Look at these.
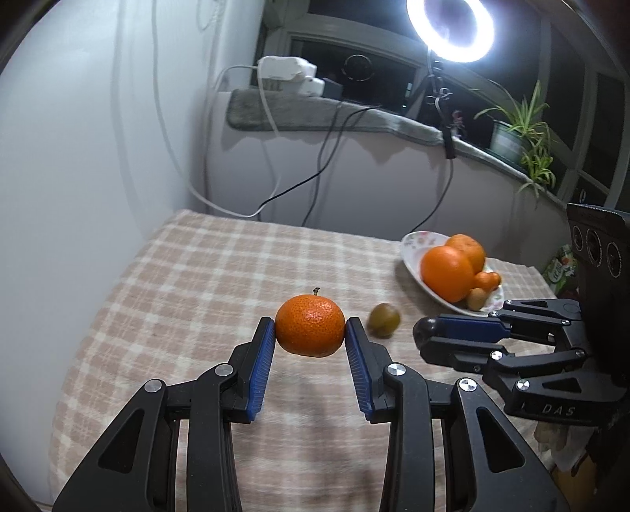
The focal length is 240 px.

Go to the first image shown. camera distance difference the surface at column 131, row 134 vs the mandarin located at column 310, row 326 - 8.2 cm.
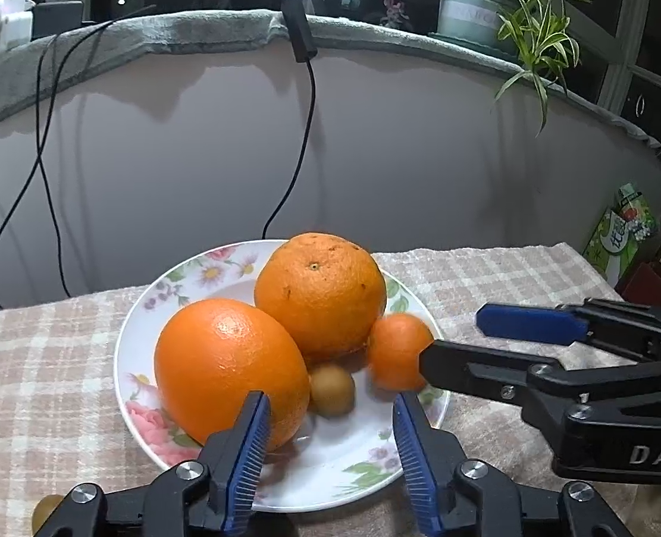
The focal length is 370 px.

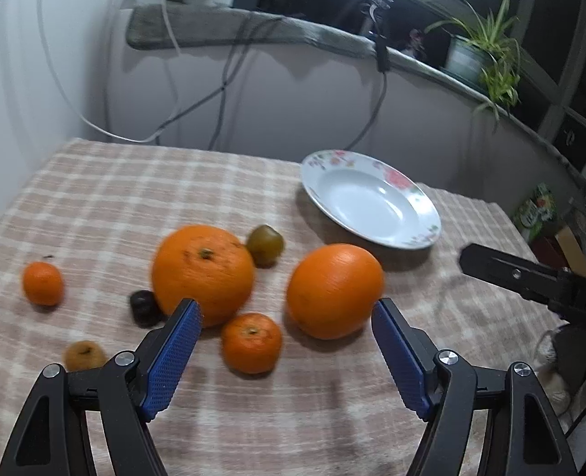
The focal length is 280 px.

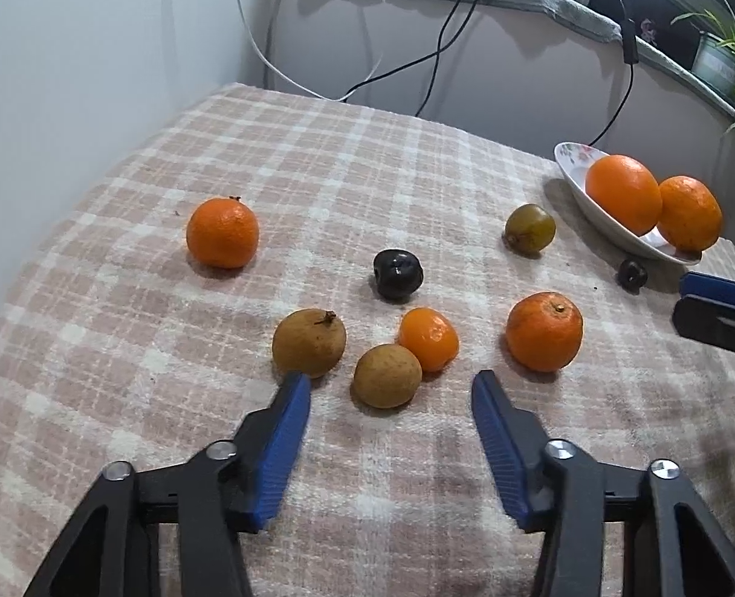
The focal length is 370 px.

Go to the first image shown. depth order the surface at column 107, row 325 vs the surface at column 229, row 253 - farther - The surface at column 229, row 253.
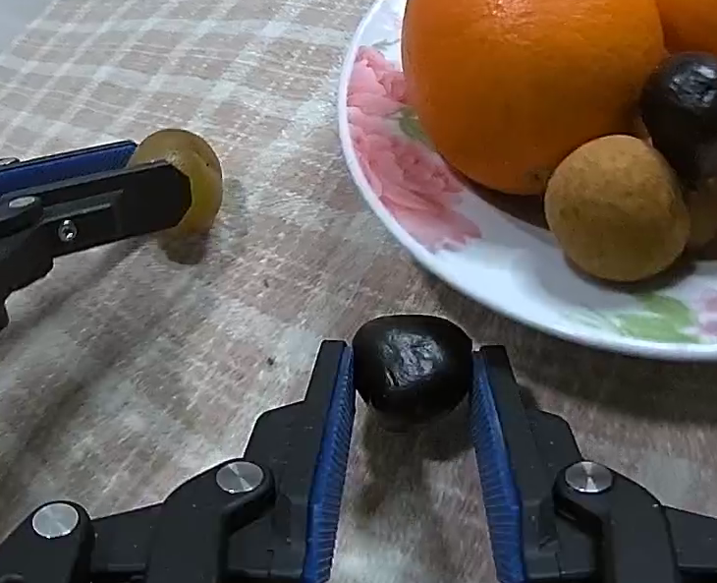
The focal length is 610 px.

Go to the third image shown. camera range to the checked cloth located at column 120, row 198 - 24.5 cm.
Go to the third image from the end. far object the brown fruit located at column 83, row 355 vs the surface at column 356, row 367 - The surface at column 356, row 367.
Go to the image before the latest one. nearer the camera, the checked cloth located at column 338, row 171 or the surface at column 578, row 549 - The surface at column 578, row 549.
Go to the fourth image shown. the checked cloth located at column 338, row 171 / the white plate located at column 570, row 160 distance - 23.1 cm.
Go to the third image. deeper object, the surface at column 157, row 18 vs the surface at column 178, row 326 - The surface at column 157, row 18.
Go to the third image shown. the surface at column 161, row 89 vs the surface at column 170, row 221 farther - The surface at column 161, row 89.
